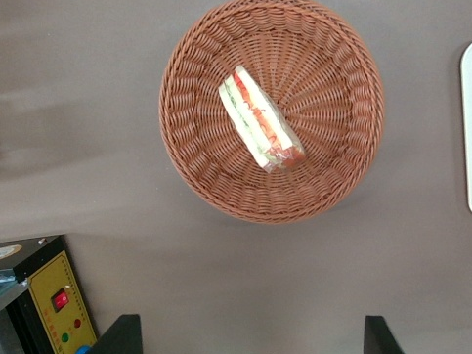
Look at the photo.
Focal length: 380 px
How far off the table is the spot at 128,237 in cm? 0.0cm
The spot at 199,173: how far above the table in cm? 4.1cm
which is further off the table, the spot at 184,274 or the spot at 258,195 the spot at 258,195
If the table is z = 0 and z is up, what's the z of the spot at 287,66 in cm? 1.8cm
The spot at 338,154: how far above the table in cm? 1.7cm
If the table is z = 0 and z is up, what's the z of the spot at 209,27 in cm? 5.4cm
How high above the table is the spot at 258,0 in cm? 5.9cm
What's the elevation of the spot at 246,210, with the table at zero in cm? 5.0cm
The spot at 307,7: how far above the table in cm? 5.8cm
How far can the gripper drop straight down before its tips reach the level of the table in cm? 41.8cm
